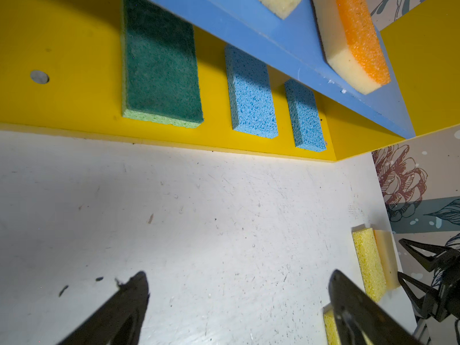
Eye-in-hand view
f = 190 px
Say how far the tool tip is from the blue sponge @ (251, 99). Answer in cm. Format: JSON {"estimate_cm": 22.0}
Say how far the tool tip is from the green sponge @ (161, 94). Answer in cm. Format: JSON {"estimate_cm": 15.6}
